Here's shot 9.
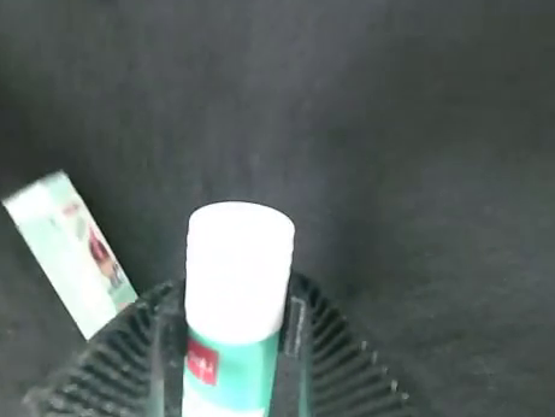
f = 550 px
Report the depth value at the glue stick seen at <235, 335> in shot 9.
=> 12.2 centimeters
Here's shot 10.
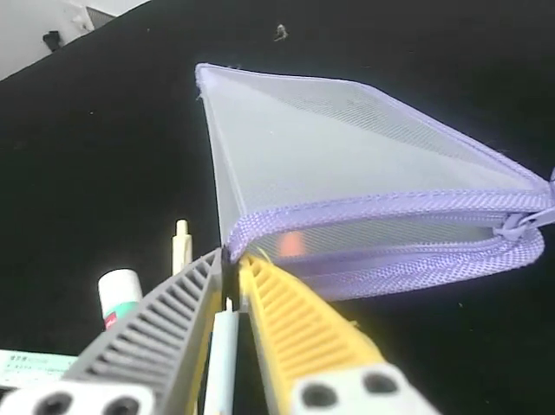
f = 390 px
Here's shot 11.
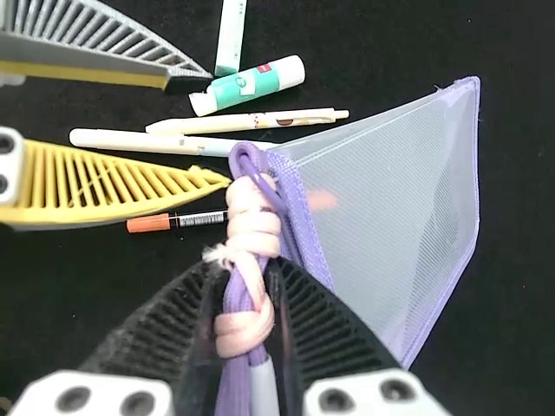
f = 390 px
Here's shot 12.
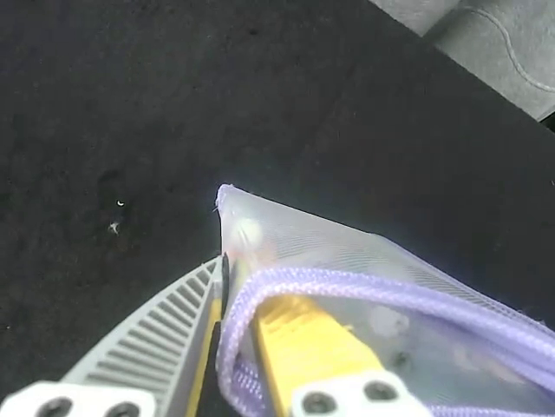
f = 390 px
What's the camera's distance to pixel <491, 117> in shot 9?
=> 16.2 centimeters
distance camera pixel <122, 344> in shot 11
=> 8.1 centimeters
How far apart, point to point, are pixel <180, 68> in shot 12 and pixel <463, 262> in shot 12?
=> 24.0 centimeters
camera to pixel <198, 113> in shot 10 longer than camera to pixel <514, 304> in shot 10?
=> Yes
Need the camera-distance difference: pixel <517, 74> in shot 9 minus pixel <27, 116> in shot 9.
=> -2.4 centimeters
